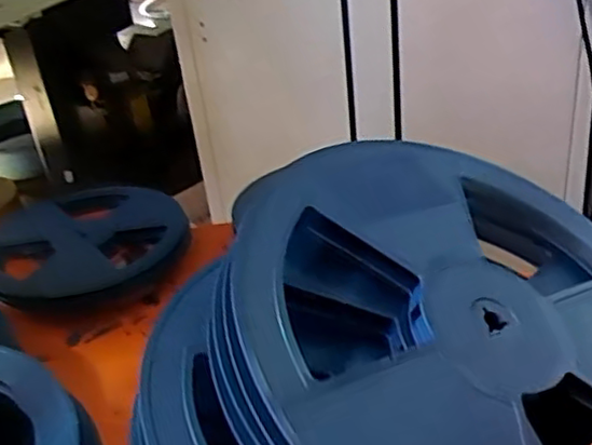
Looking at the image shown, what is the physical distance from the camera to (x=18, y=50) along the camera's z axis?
1713 mm

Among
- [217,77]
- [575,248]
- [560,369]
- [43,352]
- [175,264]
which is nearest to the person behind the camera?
[560,369]

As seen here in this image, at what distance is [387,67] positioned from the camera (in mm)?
1200

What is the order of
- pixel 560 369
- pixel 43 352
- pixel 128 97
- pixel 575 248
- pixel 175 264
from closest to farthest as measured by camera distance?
pixel 560 369 → pixel 575 248 → pixel 43 352 → pixel 175 264 → pixel 128 97

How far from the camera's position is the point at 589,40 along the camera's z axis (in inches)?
42.07

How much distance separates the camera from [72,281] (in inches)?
40.31

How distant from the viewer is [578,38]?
1.073 metres

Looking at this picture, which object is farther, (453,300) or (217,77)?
(217,77)

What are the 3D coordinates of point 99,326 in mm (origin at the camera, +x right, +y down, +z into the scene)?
(-278, 148, 1012)

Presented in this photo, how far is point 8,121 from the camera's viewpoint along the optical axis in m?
2.100

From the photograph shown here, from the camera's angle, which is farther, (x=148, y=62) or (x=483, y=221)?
(x=148, y=62)

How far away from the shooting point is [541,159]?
3.774 feet

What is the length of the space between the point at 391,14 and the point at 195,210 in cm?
103.7

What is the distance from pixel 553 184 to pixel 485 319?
2.638ft

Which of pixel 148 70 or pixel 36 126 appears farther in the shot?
pixel 148 70

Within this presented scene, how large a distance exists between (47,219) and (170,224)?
0.662 ft

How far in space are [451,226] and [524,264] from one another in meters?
0.084

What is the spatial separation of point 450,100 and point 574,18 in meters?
0.215

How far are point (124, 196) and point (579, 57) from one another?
2.552 feet

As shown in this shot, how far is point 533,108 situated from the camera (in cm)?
112.4

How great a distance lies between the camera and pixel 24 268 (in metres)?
1.122

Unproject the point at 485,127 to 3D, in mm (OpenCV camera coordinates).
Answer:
(305, -152, 1134)

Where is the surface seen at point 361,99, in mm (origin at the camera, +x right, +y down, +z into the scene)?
(113, -209, 1212)
